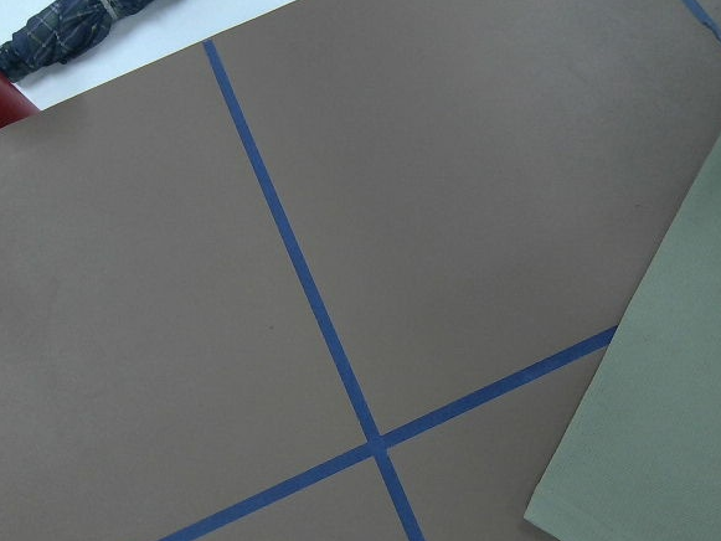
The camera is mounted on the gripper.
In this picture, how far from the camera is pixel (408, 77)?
504 mm

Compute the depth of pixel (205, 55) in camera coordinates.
540 mm

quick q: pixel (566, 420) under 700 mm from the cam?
yes

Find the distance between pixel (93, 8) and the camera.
662 mm

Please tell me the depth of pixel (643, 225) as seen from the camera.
434 mm

